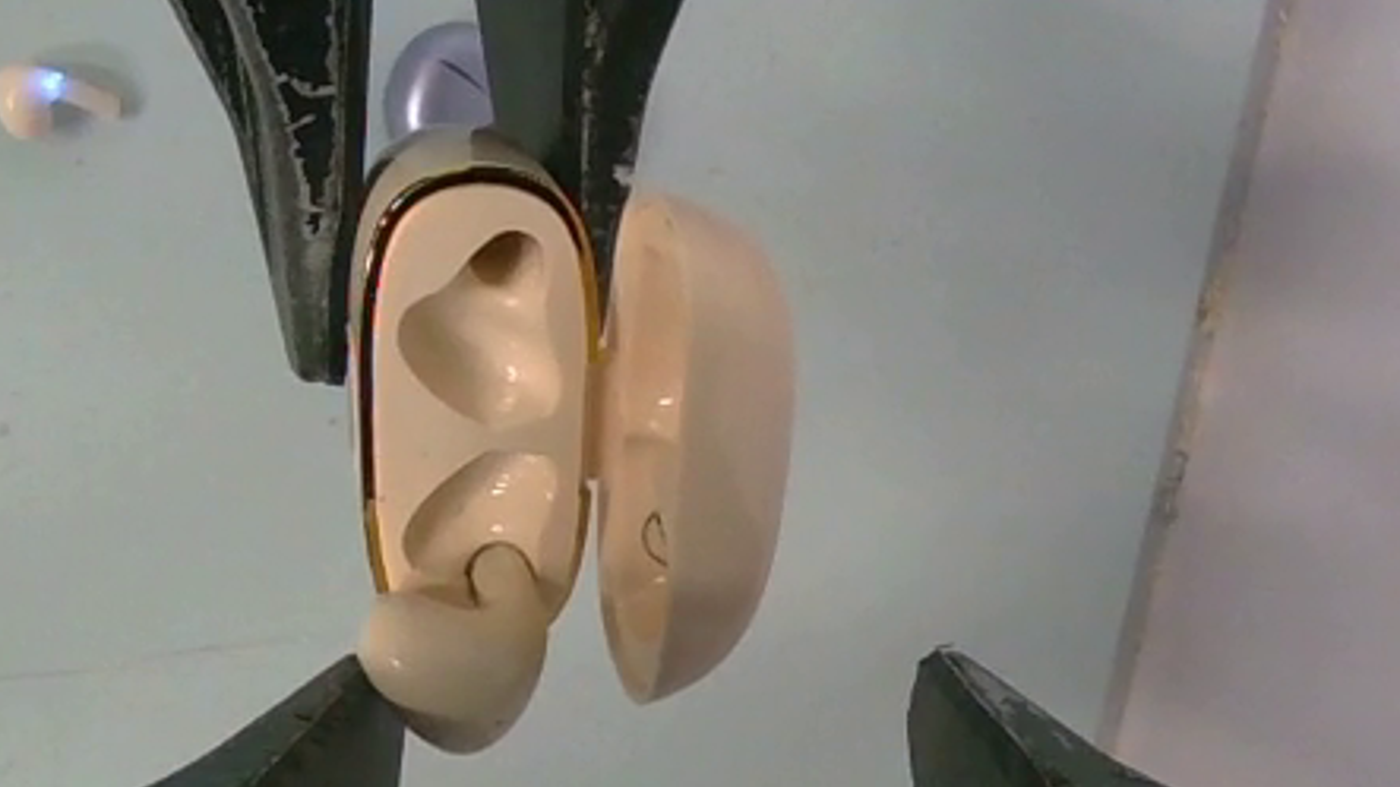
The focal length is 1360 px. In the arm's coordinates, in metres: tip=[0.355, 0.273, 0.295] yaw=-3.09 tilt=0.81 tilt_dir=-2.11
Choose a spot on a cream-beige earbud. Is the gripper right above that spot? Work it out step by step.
Cream-beige earbud: at (456, 658)
Where the gripper would land: (162, 382)
Offset right in the image ~ -0.026 m (measured in the arm's xy plane; from this camera angle, the point appears right of the landing spot)
Offset up in the image ~ 0.008 m (measured in the arm's xy plane; from this camera angle, the point appears below the landing spot)
Image right, in the arm's axes = (cos(yaw), sin(yaw)) = (cos(-3.09), sin(-3.09)) = (-0.999, -0.052)
Image up, in the arm's axes = (-sin(yaw), cos(yaw)) = (0.052, -0.999)
Move = offset right * image right + offset up * image up = -0.026 * (-0.999, -0.052) + 0.008 * (0.052, -0.999) = (0.026, -0.007) m
Target = tip + move = (0.355, 0.273) + (0.026, -0.007) = (0.381, 0.266) m
Distance to move = sqrt(0.026**2 + (-0.007)**2) = 0.027 m
Lined up (within 0.02 m)? 0.027 >= 0.02, so no
